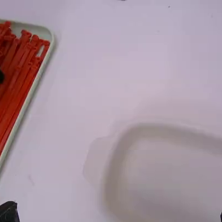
Q: Would moving the gripper 3 inches in its pointing direction leave it still before the white dish located at (185, 175)?
A: Yes.
Q: Quick one: is the white dish located at (185, 175) leftward of the tool tip?
A: No.
